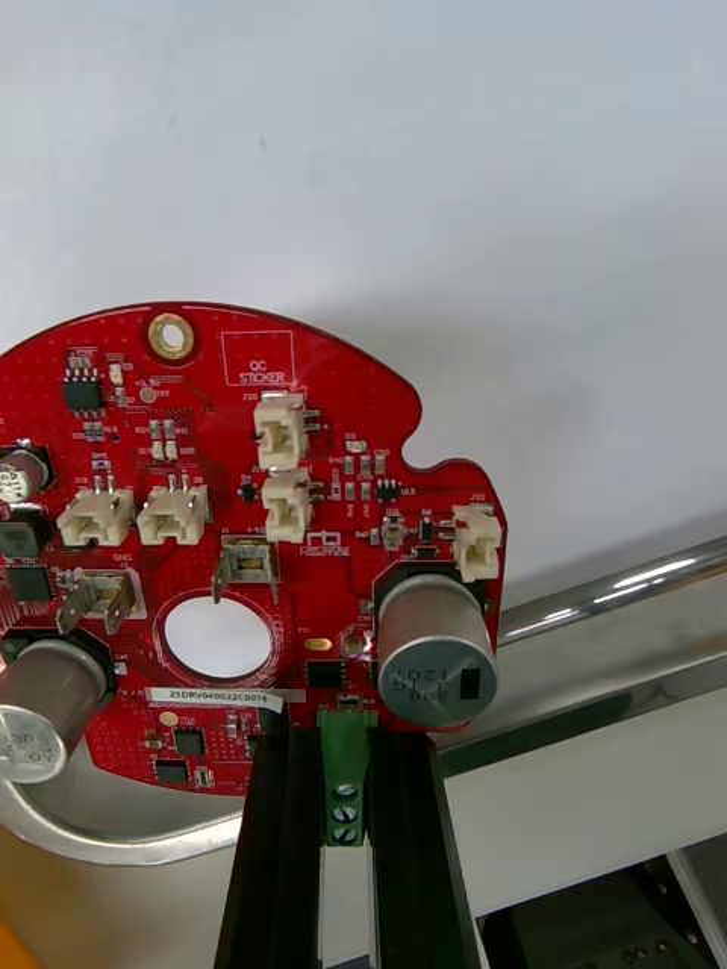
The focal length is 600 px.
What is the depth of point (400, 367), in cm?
14.4
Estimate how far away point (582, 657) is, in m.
0.160
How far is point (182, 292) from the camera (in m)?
0.133
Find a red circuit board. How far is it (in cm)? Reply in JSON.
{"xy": [359, 421], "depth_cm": 8.5}
